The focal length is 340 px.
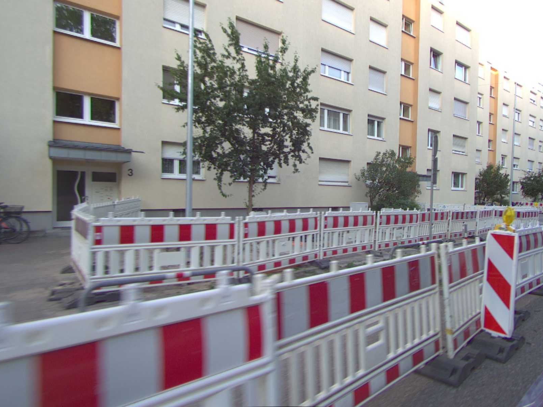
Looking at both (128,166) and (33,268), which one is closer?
(33,268)

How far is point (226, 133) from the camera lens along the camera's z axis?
11.8m

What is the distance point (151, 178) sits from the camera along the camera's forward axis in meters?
12.8

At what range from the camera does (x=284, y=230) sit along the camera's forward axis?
6.27 m

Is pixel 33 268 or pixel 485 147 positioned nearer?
pixel 33 268

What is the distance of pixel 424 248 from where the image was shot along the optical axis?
948 centimetres

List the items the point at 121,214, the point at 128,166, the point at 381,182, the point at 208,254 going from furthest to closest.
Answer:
the point at 381,182 → the point at 128,166 → the point at 121,214 → the point at 208,254

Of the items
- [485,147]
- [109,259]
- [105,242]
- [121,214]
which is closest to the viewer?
[105,242]

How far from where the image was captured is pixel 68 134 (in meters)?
11.5

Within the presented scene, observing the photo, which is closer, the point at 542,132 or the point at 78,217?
the point at 78,217

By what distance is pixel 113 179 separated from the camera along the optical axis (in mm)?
12750

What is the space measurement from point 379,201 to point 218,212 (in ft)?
26.7

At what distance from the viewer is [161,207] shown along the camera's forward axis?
1302cm

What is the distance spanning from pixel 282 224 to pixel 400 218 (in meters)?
4.36

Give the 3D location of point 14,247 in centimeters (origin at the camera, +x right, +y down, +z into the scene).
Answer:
(-629, 104, 862)

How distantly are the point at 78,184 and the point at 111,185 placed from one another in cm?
102

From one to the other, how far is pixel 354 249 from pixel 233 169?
4.80 metres

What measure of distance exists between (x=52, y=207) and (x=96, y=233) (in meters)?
8.63

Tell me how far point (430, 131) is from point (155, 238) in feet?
76.3

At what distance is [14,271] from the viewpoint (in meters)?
6.31

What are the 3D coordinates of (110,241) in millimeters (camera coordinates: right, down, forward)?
(-2176, 502, 4702)

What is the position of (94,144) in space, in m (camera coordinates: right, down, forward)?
(-6.09, -1.97, 11.92)

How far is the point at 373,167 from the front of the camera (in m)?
17.3
